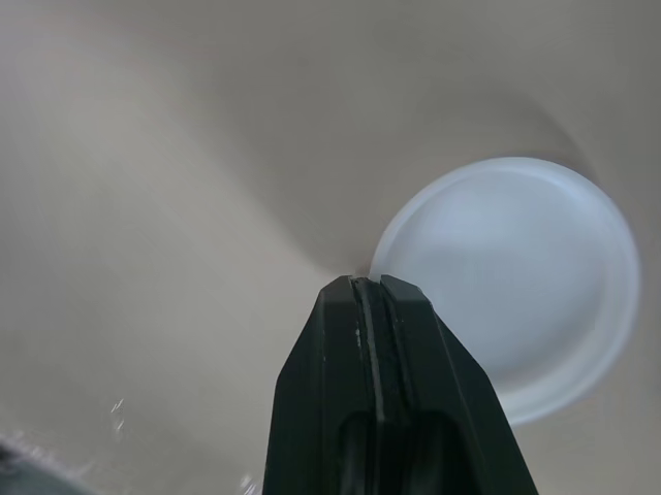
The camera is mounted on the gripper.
(1) The lid at column 512, row 284 is how far from the camera?
1) 0.032 m 2) 0.056 m 3) 0.097 m 4) 0.019 m
Solution: 3
(2) Tell me how far into the scene the spot at pixel column 571, row 127 sits, measured from the camera.
1) 0.104 m 2) 0.217 m
Solution: 1
(3) how far away is the spot at pixel column 438, row 251 from the camera in this shot
1) 0.097 m 2) 0.210 m
Solution: 1
(4) Range to the spot at pixel column 602, row 261?
1) 0.049 m 2) 0.089 m
Solution: 2
